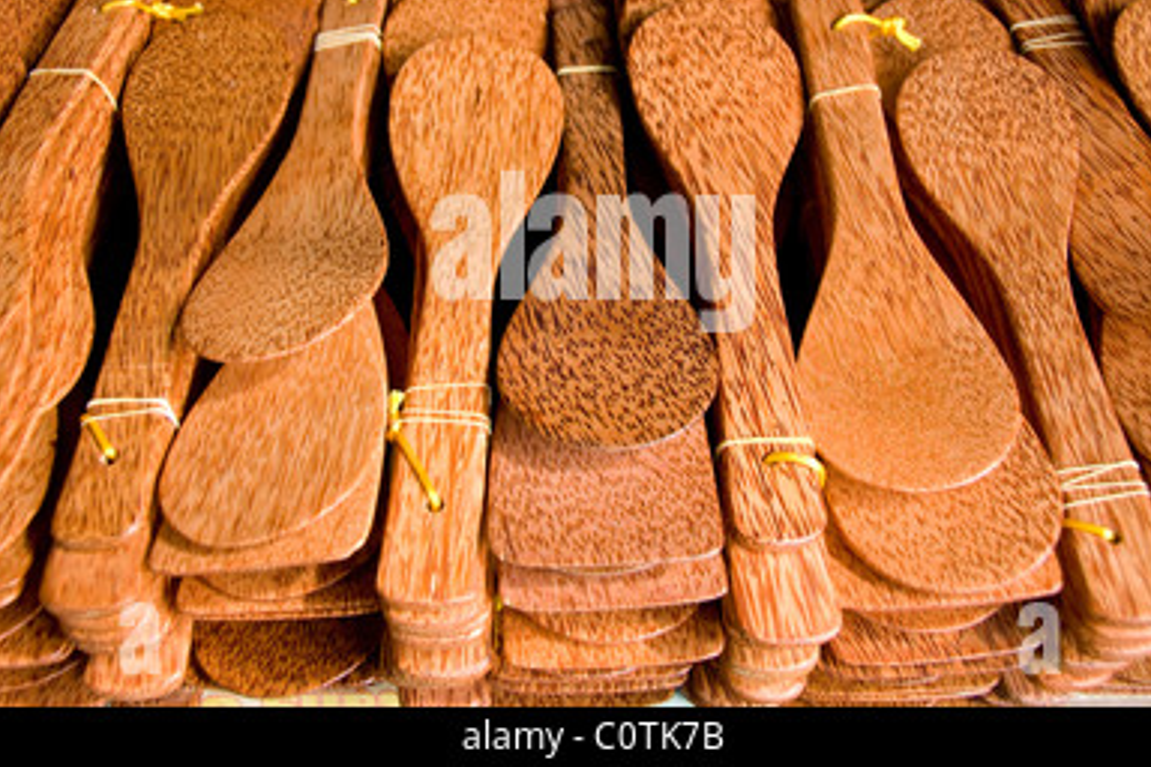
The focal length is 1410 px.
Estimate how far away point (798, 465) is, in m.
0.437
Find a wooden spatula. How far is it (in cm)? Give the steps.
Pixel: (1023, 256)
Edge pixels: (957, 52), (1143, 621)
Apparent span = √((1143 − 957)² + (621 − 52)²) = 599 px
Real span ≈ 20.9 cm
Depth = focal length × real span / apparent span = 1410 × 20.9 / 599 = 49.2 cm
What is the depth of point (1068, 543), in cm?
43.3
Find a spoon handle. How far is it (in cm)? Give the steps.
Pixel: (1086, 453)
Edge pixels: (1017, 259), (1146, 621)
Apparent span = √((1146 − 1017)² + (621 − 259)²) = 384 px
Real span ≈ 12.2 cm
Depth = focal length × real span / apparent span = 1410 × 12.2 / 384 = 44.8 cm
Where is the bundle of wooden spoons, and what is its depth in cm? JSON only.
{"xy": [759, 399], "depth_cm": 44.8}
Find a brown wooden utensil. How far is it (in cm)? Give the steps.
Pixel: (451, 325)
Edge pixels: (427, 600), (481, 37)
Apparent span = √((481 − 427)² + (600 − 37)²) = 566 px
Real span ≈ 19.2 cm
Depth = focal length × real span / apparent span = 1410 × 19.2 / 566 = 47.8 cm
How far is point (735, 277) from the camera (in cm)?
47.6
